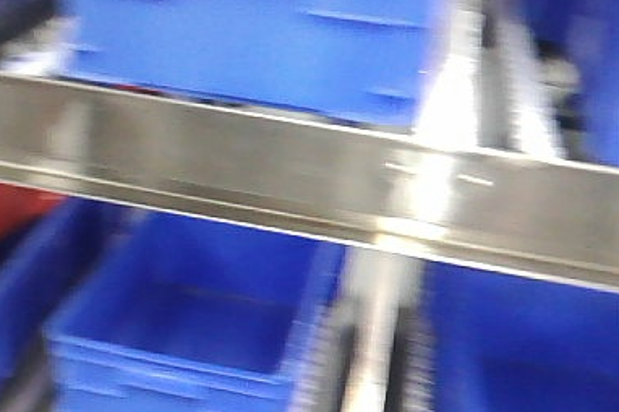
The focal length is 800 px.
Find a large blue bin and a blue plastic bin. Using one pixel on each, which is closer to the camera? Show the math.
Large blue bin: pixel (316, 25), depth ~ 62.4 cm
Blue plastic bin: pixel (222, 375), depth ~ 97.4 cm
Comparison: 62.4 < 97.4
Closer to the camera: large blue bin
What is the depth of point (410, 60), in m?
0.638
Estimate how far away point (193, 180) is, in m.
0.641
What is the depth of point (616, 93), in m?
0.617
